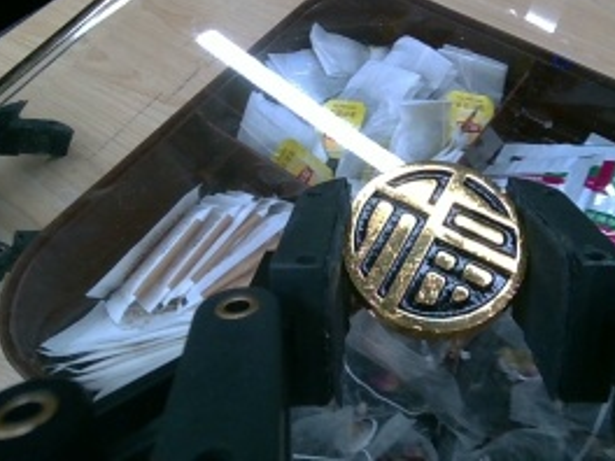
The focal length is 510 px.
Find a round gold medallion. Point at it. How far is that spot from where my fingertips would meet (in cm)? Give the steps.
Where the fingertips would meet: pixel (426, 211), depth ≈ 11.2 cm
Round gold medallion: pixel (432, 245), depth ≈ 8.9 cm
Ahead = object depth - fingertip depth = 8.9 - 11.2 = -2.3 cm
Right of the fingertips ≈ -0.1 cm
Down from the fingertips ≈ 0.5 cm
Total distance = √(ahead² + right² + down²) = √((-2.3)² + (-0.1)² + 0.5²) = 2.4 cm
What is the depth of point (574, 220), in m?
0.084
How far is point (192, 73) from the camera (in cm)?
34.8
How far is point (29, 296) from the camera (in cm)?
20.9
